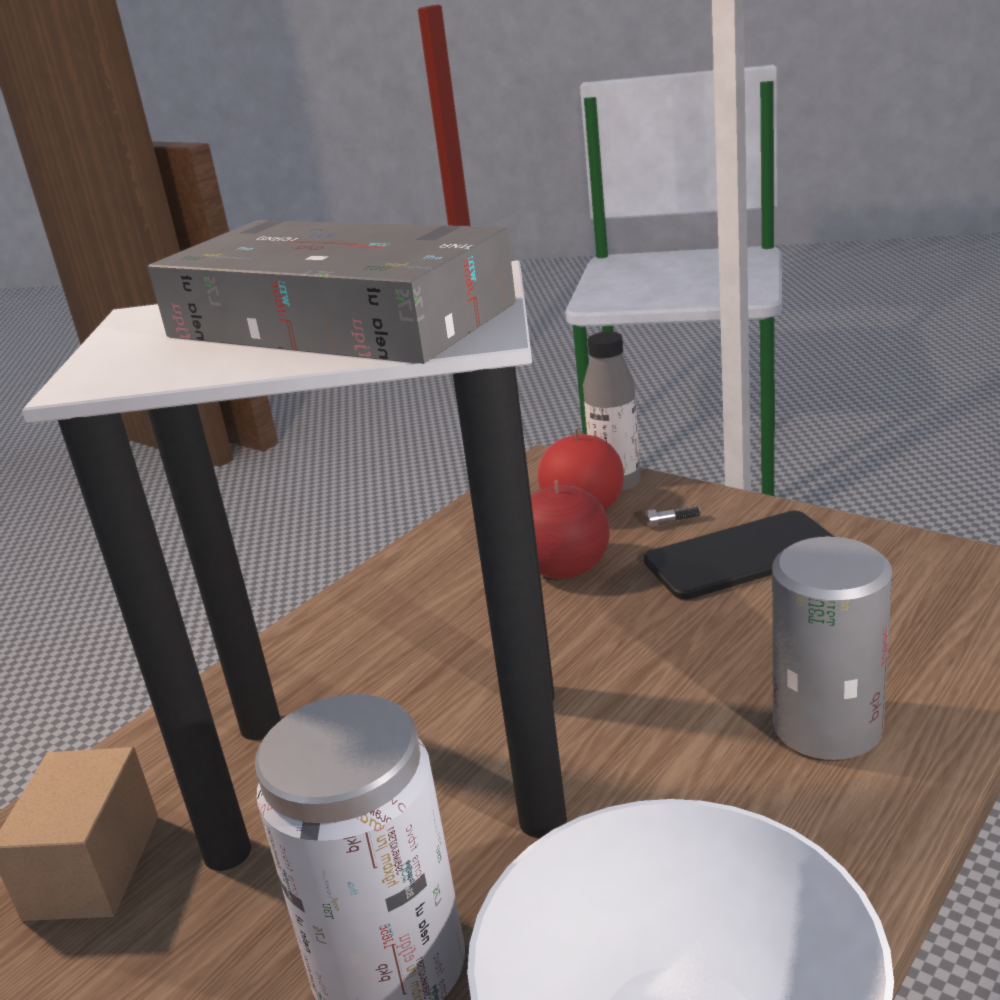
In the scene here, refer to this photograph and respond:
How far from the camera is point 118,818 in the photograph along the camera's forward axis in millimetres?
643

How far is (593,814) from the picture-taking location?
0.569m

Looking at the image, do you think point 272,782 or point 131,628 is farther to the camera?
point 131,628

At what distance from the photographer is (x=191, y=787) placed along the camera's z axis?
0.621m

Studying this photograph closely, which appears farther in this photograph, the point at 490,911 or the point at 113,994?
the point at 113,994

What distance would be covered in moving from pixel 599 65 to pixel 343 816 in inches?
152.13

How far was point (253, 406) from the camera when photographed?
2944 mm

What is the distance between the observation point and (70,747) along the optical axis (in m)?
1.969

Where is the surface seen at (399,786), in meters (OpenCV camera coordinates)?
(-0.044, 0.126, 0.490)

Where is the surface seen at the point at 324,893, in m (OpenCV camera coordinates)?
(-0.078, 0.175, 0.498)

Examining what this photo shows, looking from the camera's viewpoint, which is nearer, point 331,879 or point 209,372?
point 331,879

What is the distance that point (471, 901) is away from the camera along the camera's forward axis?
60.9 centimetres

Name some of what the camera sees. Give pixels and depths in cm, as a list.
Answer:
- can [830,646]: 62.8 cm

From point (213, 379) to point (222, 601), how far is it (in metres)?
0.224

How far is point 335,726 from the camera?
517 millimetres

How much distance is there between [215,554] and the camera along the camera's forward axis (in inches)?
27.04

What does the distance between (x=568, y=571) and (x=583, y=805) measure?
234 mm

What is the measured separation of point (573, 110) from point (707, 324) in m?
1.099
